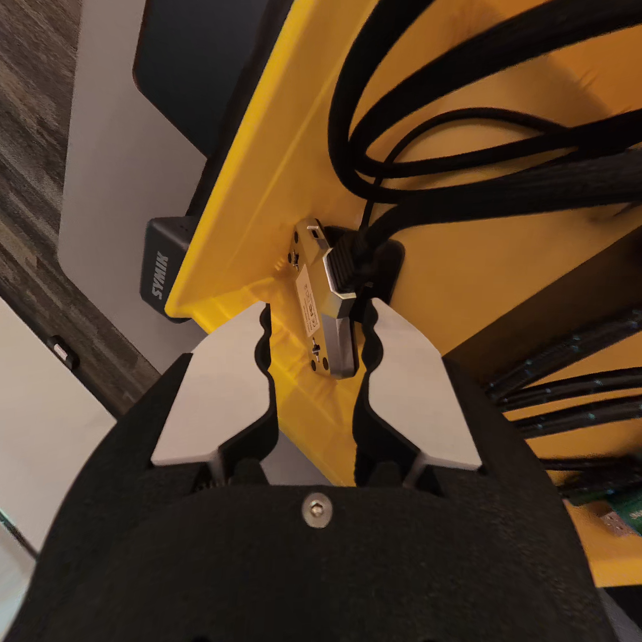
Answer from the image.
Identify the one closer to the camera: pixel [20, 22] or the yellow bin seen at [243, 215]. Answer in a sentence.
The yellow bin seen at [243, 215] is closer.

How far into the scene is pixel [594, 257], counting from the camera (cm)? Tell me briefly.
Looks like 13.9 cm.

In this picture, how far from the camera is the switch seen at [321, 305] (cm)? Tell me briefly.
Around 14.4 cm.

